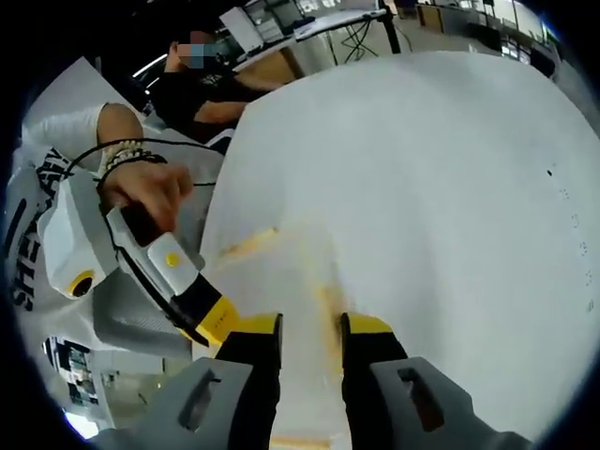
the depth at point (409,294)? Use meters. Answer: It's about 0.159 m away.
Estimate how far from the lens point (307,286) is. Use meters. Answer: The depth is 0.206 m.
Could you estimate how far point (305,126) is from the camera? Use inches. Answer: 13.0 in from the camera.
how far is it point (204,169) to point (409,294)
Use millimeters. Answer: Around 435 mm, point to point.
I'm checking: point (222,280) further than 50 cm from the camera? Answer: nope
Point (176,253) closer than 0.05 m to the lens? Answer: nope
